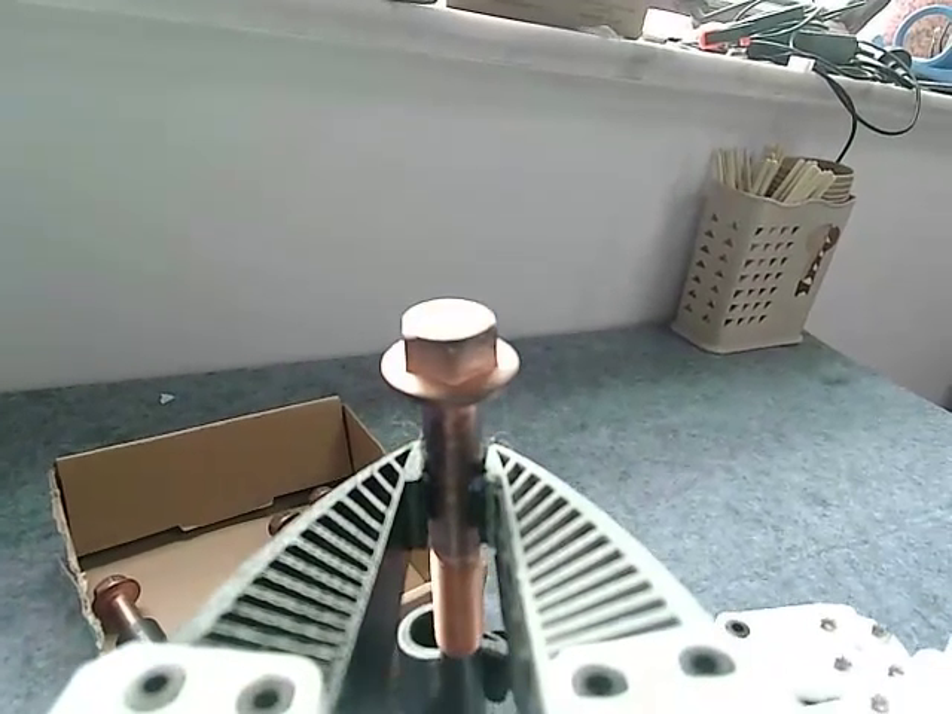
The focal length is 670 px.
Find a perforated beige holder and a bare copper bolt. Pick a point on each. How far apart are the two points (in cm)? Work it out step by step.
Perforated beige holder: at (765, 252), depth ~ 63.2 cm
Bare copper bolt: at (116, 594), depth ~ 30.2 cm
Offset across the image ~ 47.9 cm
Depth offset = 63.2 - 30.2 = 33.0 cm
Distance = sqrt(offset across the image**2 + depth offset**2) = sqrt(47.9**2 + 33.0**2) = 58.2 cm
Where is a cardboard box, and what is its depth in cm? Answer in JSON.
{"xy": [170, 512], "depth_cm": 35.2}
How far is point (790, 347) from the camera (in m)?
0.720
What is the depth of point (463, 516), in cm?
12.2
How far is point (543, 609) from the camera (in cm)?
8.8
